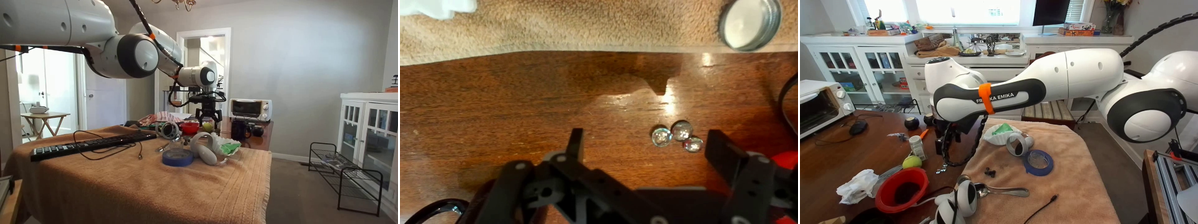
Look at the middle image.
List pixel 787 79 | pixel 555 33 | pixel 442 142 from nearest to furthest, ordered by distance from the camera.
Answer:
pixel 555 33 < pixel 787 79 < pixel 442 142

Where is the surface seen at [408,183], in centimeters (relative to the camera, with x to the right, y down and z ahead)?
(-20.6, 7.6, 24.5)

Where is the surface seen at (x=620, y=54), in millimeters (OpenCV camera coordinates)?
(17, -50, 196)

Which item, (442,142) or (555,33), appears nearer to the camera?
(555,33)

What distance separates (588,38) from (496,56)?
8.1cm

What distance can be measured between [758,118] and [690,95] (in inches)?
2.92

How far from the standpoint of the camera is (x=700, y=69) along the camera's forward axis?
201 millimetres

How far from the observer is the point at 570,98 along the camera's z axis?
0.210m

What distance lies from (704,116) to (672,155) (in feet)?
0.164

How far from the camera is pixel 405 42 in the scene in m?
0.183

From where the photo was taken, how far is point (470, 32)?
0.583 feet

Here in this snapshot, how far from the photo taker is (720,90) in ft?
0.686

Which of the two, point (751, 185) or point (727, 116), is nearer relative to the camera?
point (751, 185)

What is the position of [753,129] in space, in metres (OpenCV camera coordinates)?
(0.151, 0.016, 0.225)

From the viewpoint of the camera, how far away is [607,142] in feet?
0.751

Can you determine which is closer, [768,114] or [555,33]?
[555,33]

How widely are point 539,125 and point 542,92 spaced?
1.29 inches

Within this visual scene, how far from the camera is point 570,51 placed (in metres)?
0.194

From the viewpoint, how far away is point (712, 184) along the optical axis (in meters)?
0.250

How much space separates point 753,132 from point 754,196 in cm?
17.3

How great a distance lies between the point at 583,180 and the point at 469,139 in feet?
0.599

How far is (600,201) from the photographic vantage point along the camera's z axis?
82mm

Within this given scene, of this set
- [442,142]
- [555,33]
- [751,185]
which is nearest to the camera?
[751,185]
